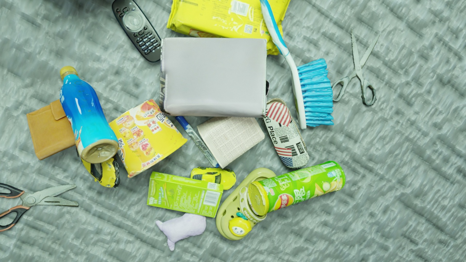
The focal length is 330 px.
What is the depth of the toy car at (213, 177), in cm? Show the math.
Edge pixels: (193, 168), (235, 183)
True size ≈ 9.9 cm
Size in the image = √((235 − 193)² + (183 − 168)²) = 45 px
Distance from the camera = focal length × true size / size in the image = 330 × 9.9 / 45 = 72.6 cm
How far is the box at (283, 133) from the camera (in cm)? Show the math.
Edge pixels: (269, 100), (300, 168)
True size ≈ 16.0 cm
Size in the image = √((300 − 269)² + (168 − 100)²) = 75 px
Distance from the camera = focal length × true size / size in the image = 330 × 16.0 / 75 = 70.4 cm
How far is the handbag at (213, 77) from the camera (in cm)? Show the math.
Edge pixels: (160, 77), (266, 77)
True size ≈ 20.0 cm
Size in the image = 266 − 160 = 106 px
Distance from the camera = focal length × true size / size in the image = 330 × 20.0 / 106 = 62.3 cm
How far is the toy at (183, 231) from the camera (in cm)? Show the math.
Edge pixels: (167, 237), (205, 216)
True size ≈ 9.9 cm
Size in the image = √((205 − 167)² + (237 − 216)²) = 43 px
Distance from the camera = focal length × true size / size in the image = 330 × 9.9 / 43 = 76.0 cm
